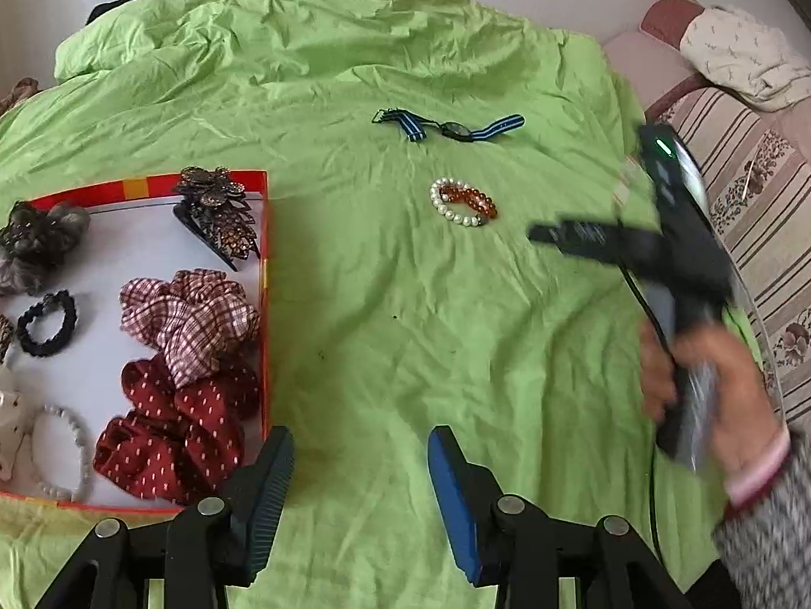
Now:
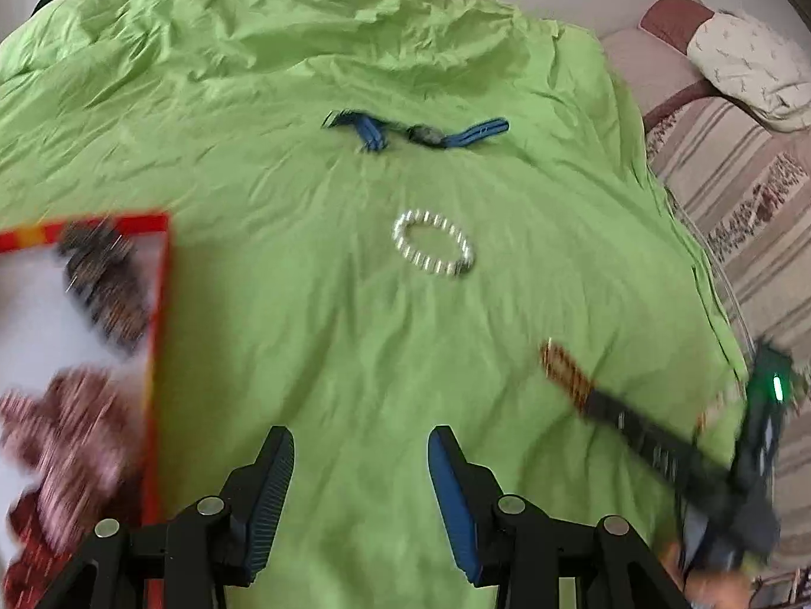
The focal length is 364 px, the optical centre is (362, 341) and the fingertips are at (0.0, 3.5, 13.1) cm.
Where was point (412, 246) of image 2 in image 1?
[452, 208]
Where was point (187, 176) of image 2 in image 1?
[267, 154]
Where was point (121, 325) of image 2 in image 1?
[233, 245]
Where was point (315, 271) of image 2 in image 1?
[379, 221]
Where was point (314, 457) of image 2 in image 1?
[389, 340]
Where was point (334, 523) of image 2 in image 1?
[407, 386]
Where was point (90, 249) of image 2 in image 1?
[211, 186]
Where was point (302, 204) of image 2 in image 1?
[364, 176]
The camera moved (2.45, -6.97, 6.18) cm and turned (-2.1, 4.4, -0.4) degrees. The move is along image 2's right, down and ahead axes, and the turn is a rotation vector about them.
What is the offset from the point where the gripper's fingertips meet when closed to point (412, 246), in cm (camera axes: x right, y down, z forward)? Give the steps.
Match in image 1: (452, 208)
Lens distortion: too large to triangulate
Estimated depth ≈ 27.6 cm
Right of the camera ≈ 3.9 cm
Down from the camera ≈ -7.4 cm
Offset = (right, down, depth) − fingertips = (3.9, -7.4, 27.6) − (0.0, 3.5, 13.1) = (3.9, -10.9, 14.5) cm
Between the fingers? no
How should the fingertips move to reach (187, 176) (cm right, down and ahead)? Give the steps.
Match in image 1: (267, 154)
Lens distortion: too large to triangulate
Estimated depth ≈ 25.8 cm
Right of the camera ≈ -14.7 cm
Down from the camera ≈ -13.9 cm
Offset = (right, down, depth) − fingertips = (-14.7, -13.9, 25.8) − (0.0, 3.5, 13.1) = (-14.7, -17.4, 12.7) cm
Between the fingers? no
